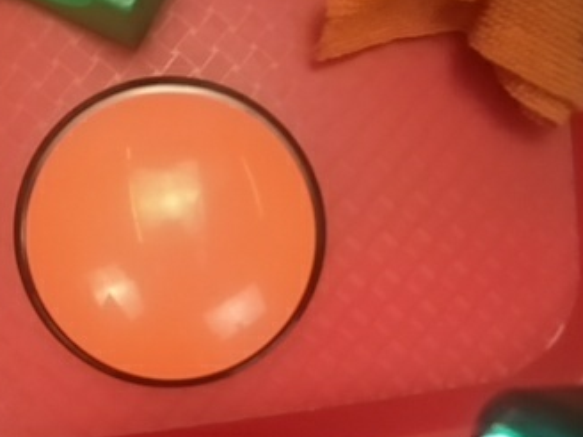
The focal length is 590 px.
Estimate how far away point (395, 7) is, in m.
0.164
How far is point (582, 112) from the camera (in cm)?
18.3
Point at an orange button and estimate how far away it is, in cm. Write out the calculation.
Pixel: (169, 206)
Edge pixels: (18, 231), (322, 231)
Apparent size = 322 - 18 = 304 px
True size: about 7.4 cm
Distance = focal length * true size / apparent size = 590 * 7.4 / 304 = 14.4 cm
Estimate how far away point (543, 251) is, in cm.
18.9
